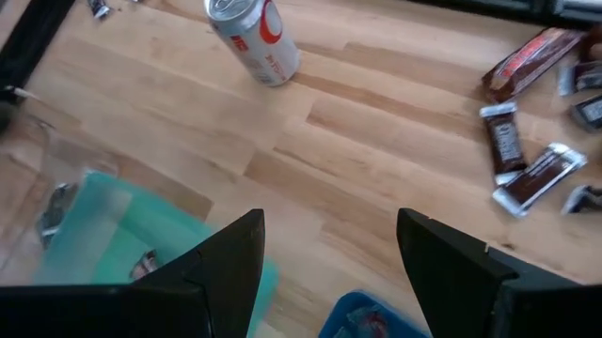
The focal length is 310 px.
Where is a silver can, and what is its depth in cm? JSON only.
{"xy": [245, 20], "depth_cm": 27.9}
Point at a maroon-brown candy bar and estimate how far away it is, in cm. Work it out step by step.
Location: (519, 69)
Edge pixels: (522, 46), (542, 73)
Span in pixels = √((542 - 522)² + (73 - 46)²) = 34 px
True span ≈ 3.4 cm
Distance = focal length · true span / span in pixels = 310 · 3.4 / 34 = 31.0 cm
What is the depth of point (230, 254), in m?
0.071
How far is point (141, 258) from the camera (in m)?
0.361
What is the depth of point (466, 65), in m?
0.331
